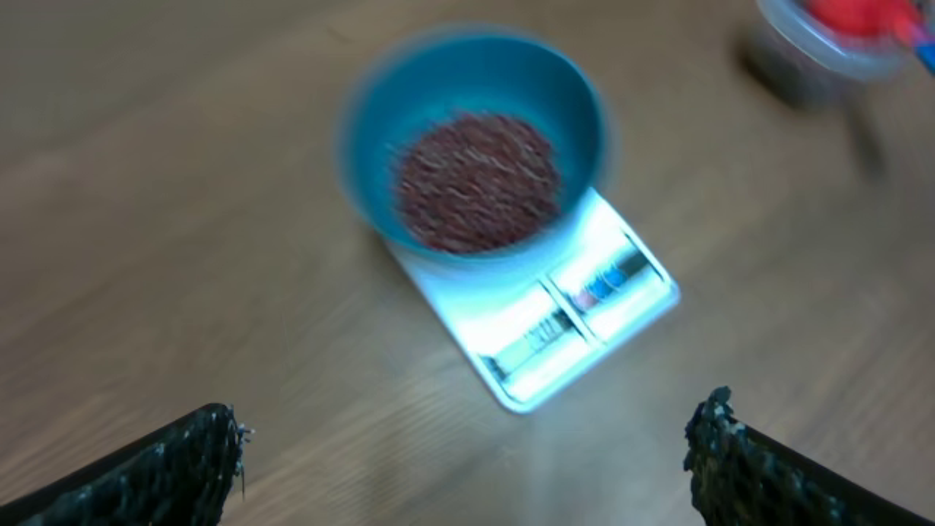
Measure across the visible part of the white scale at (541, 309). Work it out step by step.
Physical size ~ 15.1 cm
Opposite edges: (452, 334), (618, 215)
Apparent size = sqrt((618 - 452)**2 + (334 - 215)**2) = 204 px
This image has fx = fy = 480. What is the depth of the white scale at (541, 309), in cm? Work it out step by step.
Depth = focal length * physical size / apparent size = 480 * 15.1 / 204 = 35.5 cm
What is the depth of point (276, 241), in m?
0.389
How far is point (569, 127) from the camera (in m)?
0.332
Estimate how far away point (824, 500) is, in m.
0.062
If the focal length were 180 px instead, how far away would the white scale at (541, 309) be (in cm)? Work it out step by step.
Depth = focal length * physical size / apparent size = 180 * 15.1 / 204 = 13.3 cm
